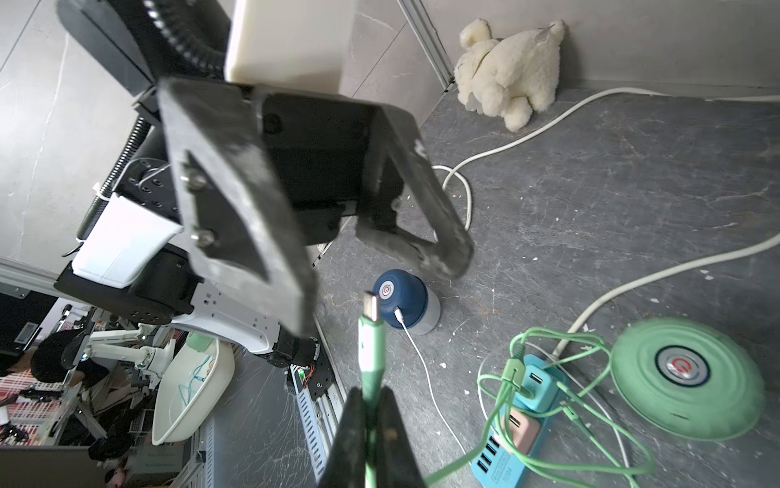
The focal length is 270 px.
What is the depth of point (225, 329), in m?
0.470
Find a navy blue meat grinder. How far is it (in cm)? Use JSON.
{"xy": [405, 300], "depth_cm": 43.2}
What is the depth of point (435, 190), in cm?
11.1
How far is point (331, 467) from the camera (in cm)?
6.2
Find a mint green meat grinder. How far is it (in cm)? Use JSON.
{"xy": [688, 376], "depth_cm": 21.0}
